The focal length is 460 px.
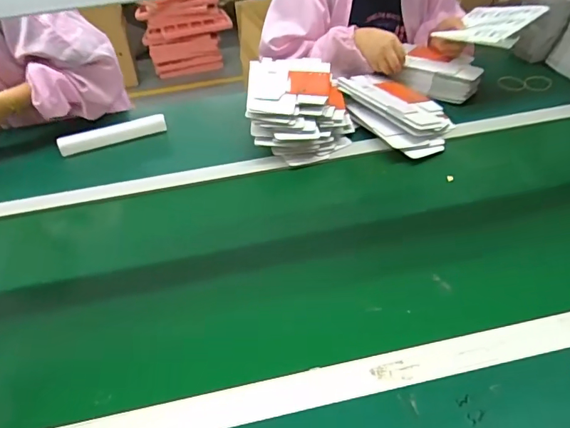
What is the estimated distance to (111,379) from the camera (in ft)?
1.985

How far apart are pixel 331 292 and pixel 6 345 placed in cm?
43.5

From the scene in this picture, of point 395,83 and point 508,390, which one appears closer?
point 508,390

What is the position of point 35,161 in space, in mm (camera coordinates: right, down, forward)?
(-495, -104, 892)

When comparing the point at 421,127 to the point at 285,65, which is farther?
the point at 285,65

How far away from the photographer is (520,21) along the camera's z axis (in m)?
0.899

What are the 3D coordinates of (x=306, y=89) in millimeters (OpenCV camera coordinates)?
(40, -238, 879)

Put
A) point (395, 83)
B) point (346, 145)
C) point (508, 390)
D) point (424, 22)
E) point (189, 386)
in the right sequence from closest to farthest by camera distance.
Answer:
point (508, 390) < point (189, 386) < point (346, 145) < point (395, 83) < point (424, 22)

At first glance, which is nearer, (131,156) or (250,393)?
(250,393)

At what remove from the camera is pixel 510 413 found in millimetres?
465

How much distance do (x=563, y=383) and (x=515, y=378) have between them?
4.3 cm

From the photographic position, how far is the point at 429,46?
3.593 ft

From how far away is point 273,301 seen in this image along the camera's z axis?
67.5cm

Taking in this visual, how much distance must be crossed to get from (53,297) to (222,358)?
24.5cm

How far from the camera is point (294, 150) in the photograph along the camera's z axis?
0.833 m

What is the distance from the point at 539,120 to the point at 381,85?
1.101 feet

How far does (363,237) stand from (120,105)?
0.676m

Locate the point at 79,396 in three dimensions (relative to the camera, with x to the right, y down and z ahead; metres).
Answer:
(-0.267, 0.237, 0.586)

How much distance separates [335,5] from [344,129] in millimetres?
361

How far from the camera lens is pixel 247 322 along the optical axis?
2.200ft

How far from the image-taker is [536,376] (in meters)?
0.483

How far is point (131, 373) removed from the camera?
0.616 meters

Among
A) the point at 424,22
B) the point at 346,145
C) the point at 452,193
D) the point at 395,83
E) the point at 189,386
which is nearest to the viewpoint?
the point at 189,386
